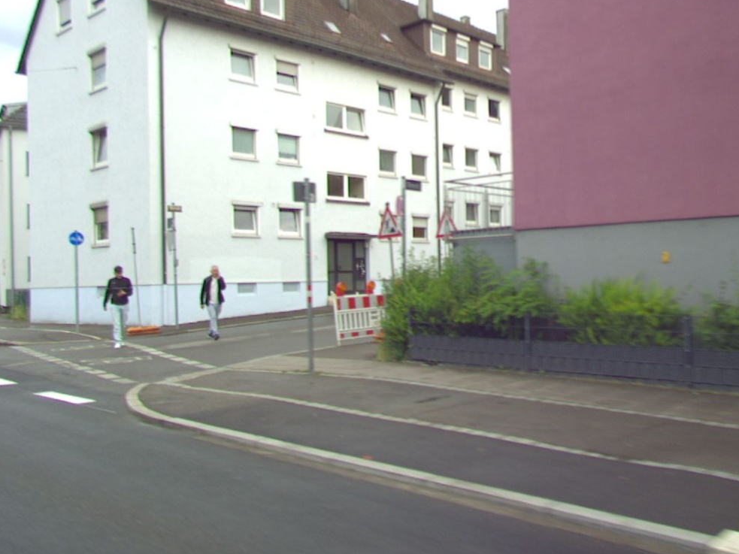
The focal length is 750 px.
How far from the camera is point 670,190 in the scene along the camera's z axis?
1009 cm

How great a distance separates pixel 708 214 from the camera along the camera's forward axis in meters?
9.68

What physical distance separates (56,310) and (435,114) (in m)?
17.1

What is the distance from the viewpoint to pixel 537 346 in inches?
423

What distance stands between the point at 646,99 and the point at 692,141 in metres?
0.97

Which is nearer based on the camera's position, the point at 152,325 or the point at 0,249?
the point at 152,325

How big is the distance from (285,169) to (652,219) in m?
19.2

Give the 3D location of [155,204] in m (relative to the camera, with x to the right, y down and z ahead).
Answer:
(-6.61, -2.22, 24.65)

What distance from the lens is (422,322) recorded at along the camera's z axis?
12.9 meters

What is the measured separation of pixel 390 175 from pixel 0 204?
2573 centimetres

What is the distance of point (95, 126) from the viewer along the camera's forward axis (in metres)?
27.2

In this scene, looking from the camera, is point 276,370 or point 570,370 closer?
point 570,370

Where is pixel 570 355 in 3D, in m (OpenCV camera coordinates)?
(2.86, 1.09, 10.37)

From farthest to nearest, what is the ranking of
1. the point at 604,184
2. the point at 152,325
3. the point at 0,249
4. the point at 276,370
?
the point at 0,249, the point at 152,325, the point at 276,370, the point at 604,184

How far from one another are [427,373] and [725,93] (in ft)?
18.2

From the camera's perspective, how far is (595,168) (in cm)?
1099

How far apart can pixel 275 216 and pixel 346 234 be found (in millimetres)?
3040

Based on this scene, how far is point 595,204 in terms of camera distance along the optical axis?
1098 cm

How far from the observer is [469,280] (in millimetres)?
12142

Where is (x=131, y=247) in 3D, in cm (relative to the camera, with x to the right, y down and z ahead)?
(-754, -92, 2545)

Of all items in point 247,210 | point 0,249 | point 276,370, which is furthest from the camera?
point 0,249

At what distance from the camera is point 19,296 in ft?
127

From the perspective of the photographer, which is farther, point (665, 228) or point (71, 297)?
point (71, 297)
